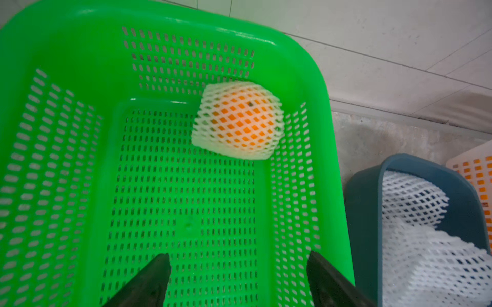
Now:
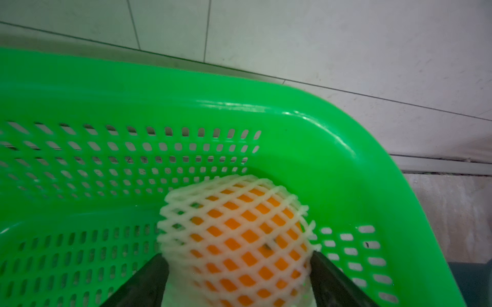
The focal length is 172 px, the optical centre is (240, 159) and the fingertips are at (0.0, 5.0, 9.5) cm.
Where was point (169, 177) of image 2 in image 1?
[206, 82]
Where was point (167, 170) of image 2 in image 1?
[206, 75]
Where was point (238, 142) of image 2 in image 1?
[242, 57]
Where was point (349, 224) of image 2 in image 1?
[297, 105]
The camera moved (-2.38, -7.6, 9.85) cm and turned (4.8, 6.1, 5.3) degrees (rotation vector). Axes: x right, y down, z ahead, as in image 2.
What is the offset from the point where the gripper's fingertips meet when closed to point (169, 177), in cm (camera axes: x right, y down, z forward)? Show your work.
In image 1: (206, 82)
Lens distortion: small, but non-square pixels can throw off triangulation
Depth: about 11.0 cm
Right of the camera = (x - centre x) * depth / focal length = (169 - 240) * 11.0 / 172 = -4.5 cm
Down from the camera = (y - centre y) * depth / focal length = (177 - 159) * 11.0 / 172 = 1.2 cm
From the fingertips = (right, down, depth) - fingertips = (-4.5, 1.2, 11.0) - (0.0, 5.0, 9.5) = (-4.5, -3.8, 1.5) cm
Between the fingers? no
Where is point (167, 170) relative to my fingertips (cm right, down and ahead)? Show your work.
In image 1: (206, 75)
Lens distortion: small, but non-square pixels can throw off triangulation
Depth: about 10.7 cm
Right of the camera = (x - centre x) * depth / focal length = (167 - 240) * 10.7 / 172 = -4.5 cm
Down from the camera = (y - centre y) * depth / focal length = (170 - 159) * 10.7 / 172 = 0.7 cm
From the fingertips = (right, down, depth) - fingertips = (-4.5, 0.7, 10.7) - (0.0, 5.0, 9.5) = (-4.5, -4.3, 1.2) cm
Between the fingers? no
